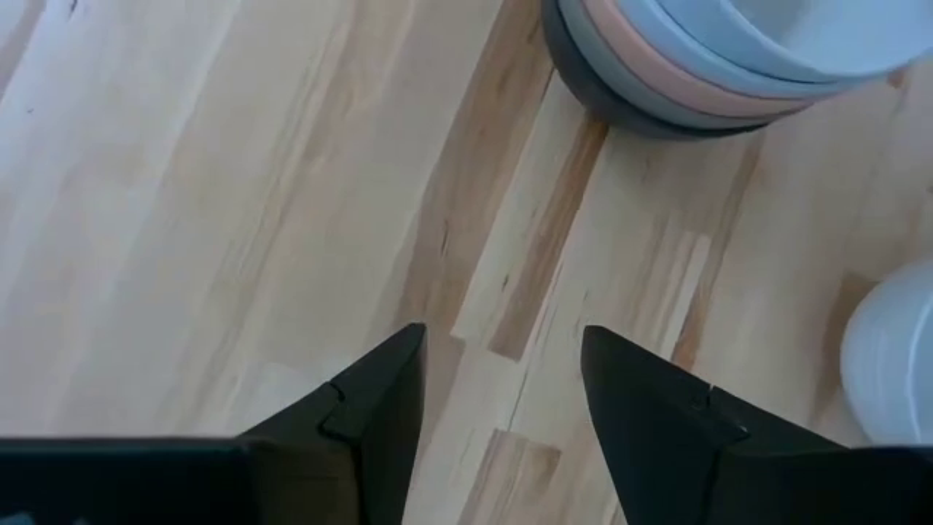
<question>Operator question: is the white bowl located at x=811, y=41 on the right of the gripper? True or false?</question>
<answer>true</answer>
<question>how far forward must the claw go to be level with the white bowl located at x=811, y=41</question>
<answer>7 centimetres</answer>
